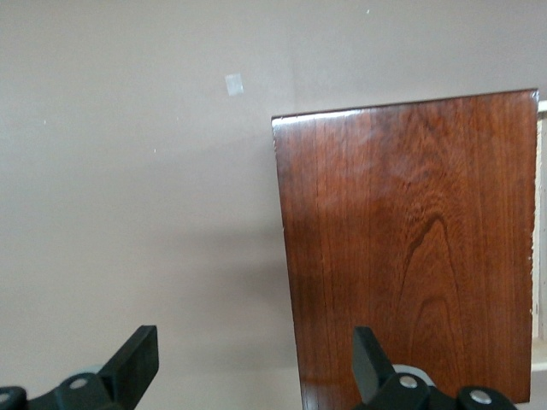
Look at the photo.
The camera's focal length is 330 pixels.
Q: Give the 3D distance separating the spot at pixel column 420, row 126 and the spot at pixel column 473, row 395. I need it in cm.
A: 27.6 centimetres
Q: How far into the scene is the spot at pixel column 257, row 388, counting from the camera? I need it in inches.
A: 23.9 inches
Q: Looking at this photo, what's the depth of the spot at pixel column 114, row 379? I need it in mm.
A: 115 millimetres
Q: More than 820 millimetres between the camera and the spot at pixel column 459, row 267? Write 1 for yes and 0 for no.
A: 0
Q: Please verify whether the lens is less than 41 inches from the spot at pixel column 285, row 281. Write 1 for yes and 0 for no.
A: 1
